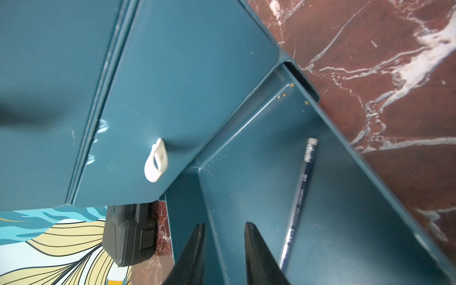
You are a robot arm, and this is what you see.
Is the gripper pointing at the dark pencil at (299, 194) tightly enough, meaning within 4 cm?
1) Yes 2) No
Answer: 2
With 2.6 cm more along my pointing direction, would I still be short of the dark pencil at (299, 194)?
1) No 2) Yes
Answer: 2
